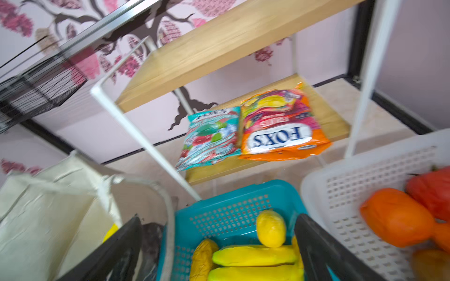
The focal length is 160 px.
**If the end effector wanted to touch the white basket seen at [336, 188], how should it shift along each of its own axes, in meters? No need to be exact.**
0.21 meters to the right; 0.12 meters down; 0.14 meters forward

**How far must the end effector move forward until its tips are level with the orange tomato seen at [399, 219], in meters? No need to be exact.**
0.08 meters

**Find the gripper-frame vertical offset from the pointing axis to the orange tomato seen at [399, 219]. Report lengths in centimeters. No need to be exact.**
11 centimeters down

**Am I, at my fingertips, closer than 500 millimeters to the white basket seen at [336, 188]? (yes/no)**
yes

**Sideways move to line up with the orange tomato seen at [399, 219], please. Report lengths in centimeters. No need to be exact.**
25 centimeters to the right

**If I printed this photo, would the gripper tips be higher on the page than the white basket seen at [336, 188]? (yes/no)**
no

